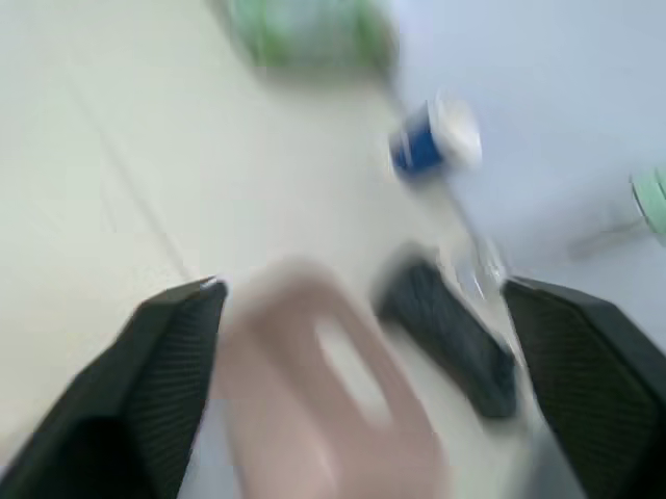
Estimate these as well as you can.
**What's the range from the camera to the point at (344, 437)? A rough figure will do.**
about 28 centimetres

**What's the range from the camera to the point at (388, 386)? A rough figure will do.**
about 25 centimetres

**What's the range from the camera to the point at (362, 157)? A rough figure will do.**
about 47 centimetres

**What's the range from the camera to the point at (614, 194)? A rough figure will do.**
about 45 centimetres

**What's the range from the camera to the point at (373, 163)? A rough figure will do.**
about 48 centimetres

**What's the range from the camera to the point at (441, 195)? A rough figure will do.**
about 55 centimetres

